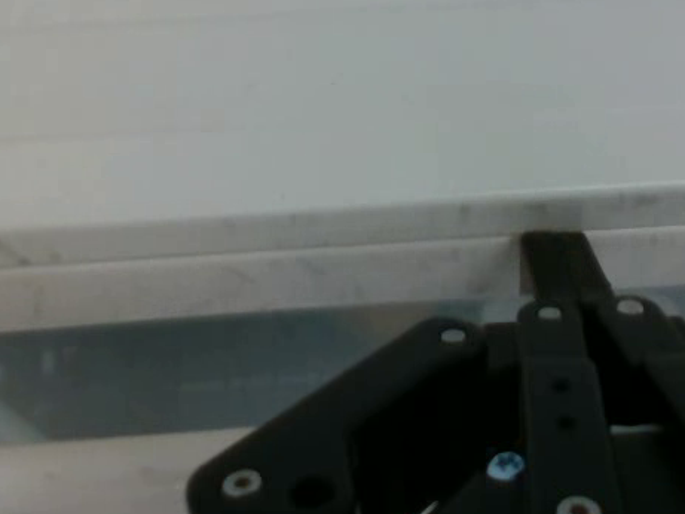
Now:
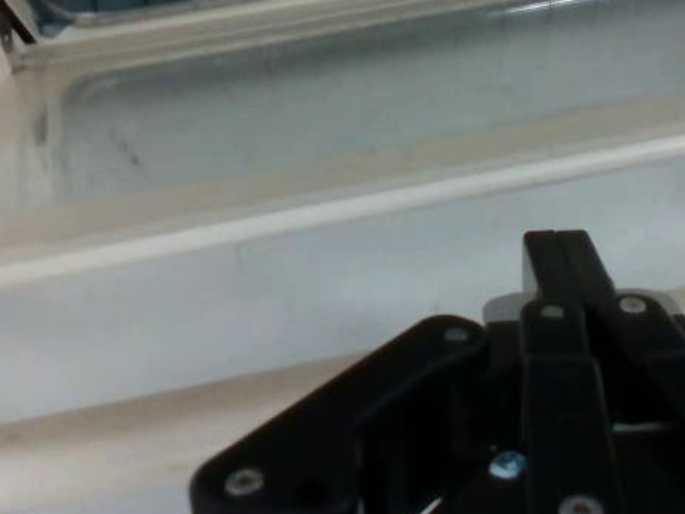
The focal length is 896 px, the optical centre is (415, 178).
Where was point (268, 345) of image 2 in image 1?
out of view
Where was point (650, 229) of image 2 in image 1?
out of view
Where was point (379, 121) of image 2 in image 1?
out of view
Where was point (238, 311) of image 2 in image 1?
out of view
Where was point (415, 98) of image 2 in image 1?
out of view
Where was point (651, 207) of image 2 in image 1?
out of view
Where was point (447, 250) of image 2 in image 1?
out of view
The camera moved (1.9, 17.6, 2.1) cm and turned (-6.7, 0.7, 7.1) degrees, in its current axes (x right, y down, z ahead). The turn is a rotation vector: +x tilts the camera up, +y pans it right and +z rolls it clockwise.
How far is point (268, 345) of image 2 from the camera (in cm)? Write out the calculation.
In image 1: out of view, so can't triangulate
Estimated depth ≈ 39.8 cm
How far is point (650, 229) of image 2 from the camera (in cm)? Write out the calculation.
In image 1: out of view, so can't triangulate
Estimated depth ≈ 41.1 cm
